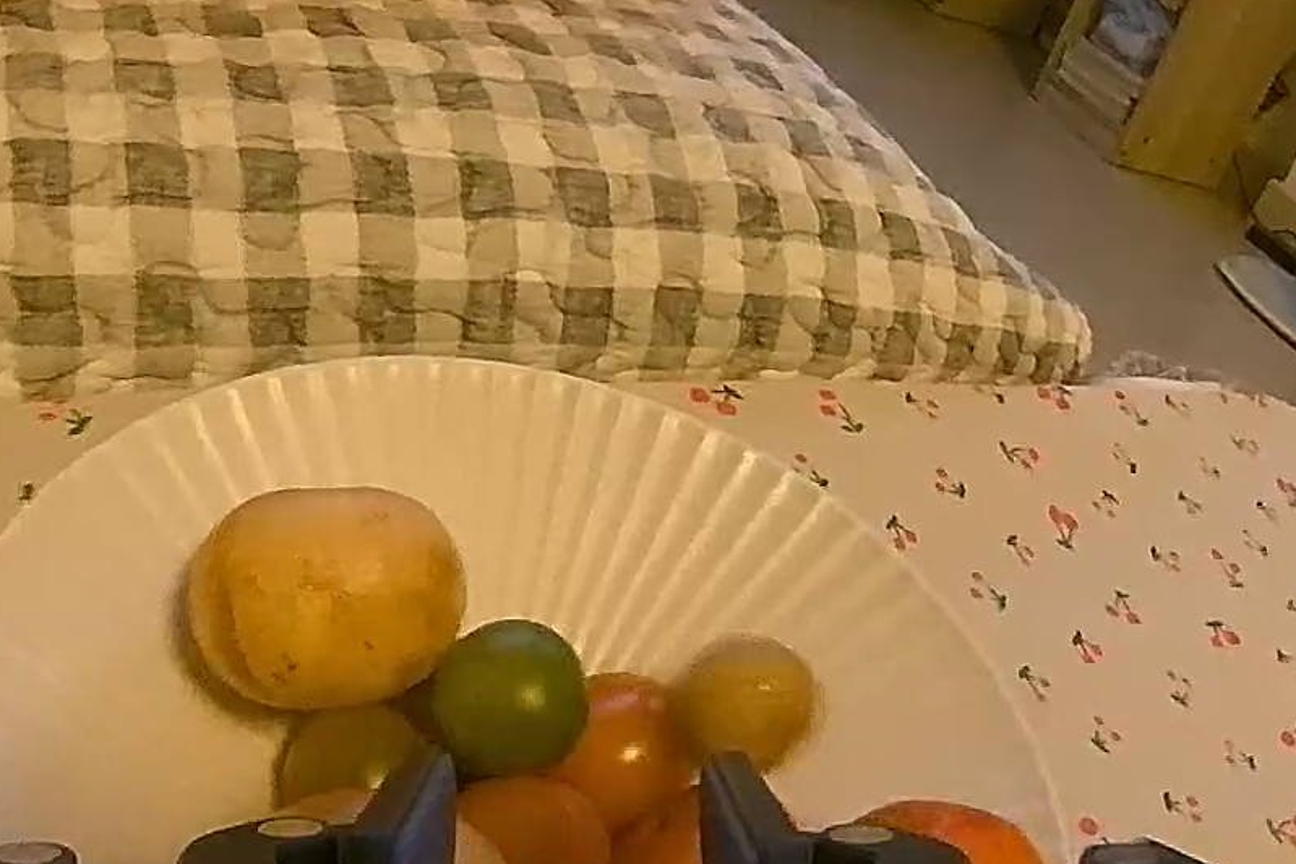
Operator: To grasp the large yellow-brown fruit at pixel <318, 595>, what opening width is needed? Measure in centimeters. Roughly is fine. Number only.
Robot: 5
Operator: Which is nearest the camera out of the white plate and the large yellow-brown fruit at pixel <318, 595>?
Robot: large yellow-brown fruit
